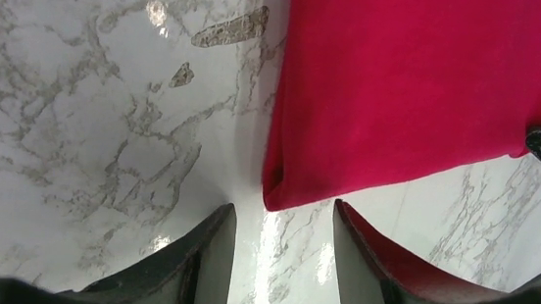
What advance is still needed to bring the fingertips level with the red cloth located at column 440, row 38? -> Approximately 6.1 centimeters.
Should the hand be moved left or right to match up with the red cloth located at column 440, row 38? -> Right.
